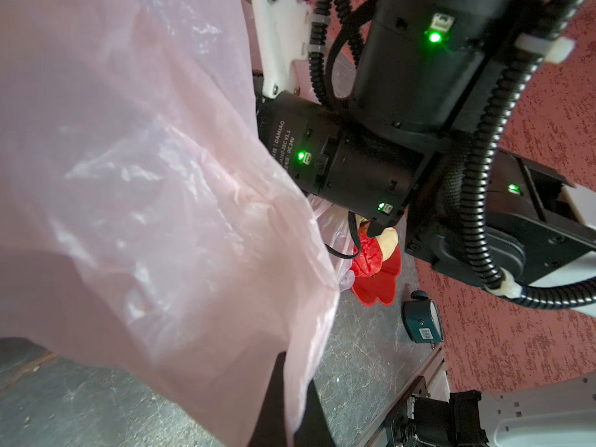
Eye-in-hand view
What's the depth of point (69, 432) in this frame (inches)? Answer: about 5.5 in
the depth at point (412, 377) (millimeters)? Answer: about 526 mm
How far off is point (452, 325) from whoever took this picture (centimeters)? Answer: about 71.0 cm
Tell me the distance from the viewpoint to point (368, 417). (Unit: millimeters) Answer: about 375 mm
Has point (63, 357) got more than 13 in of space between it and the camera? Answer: no
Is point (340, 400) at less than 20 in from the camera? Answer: yes
